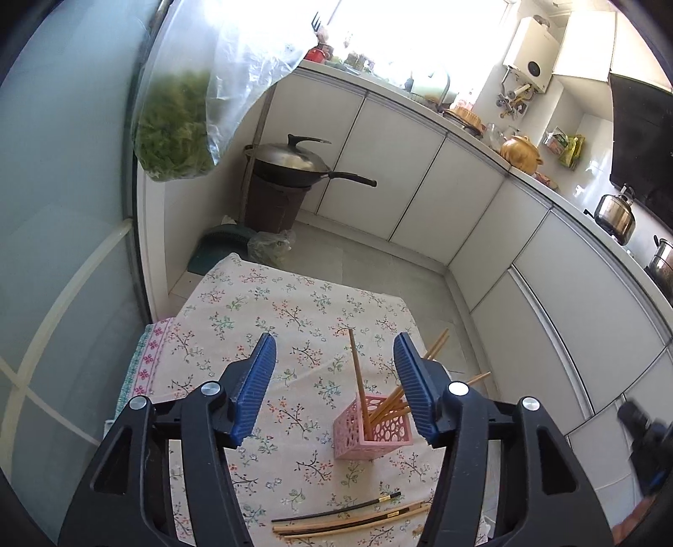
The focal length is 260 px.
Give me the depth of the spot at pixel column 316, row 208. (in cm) Depth: 124.4 cm.
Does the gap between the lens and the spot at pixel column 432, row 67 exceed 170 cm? No.
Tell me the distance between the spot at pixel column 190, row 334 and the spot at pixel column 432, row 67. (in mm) About 1585 mm apart.
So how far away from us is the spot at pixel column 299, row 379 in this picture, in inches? Somewhere near 15.7 in.
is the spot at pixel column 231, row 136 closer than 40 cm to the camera Yes.
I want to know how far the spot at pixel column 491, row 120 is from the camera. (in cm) The camera is 129.5 cm from the spot at pixel column 491, row 120.
